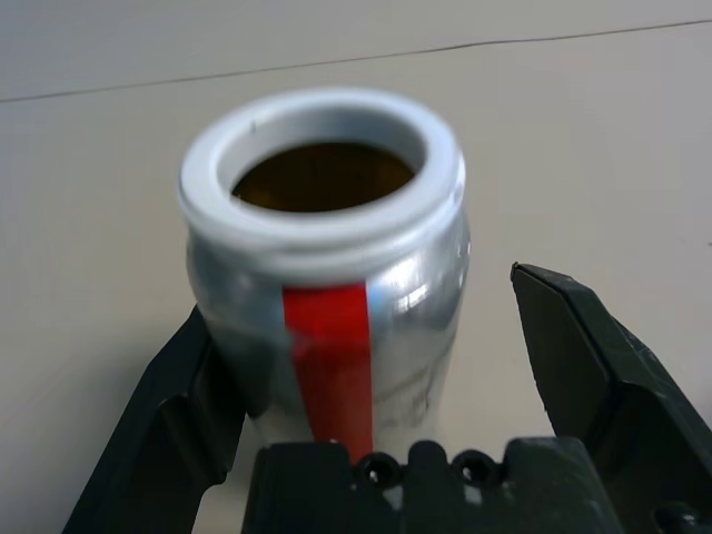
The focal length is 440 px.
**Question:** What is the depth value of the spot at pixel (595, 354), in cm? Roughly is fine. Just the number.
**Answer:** 8

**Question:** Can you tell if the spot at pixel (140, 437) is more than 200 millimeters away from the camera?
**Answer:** No

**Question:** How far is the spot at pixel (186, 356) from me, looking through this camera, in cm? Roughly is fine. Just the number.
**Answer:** 9

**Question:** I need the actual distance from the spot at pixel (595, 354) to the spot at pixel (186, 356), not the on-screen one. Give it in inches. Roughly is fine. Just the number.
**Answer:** 3

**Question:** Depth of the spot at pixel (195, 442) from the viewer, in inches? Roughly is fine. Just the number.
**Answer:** 3

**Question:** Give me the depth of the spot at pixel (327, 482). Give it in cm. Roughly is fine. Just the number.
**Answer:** 6

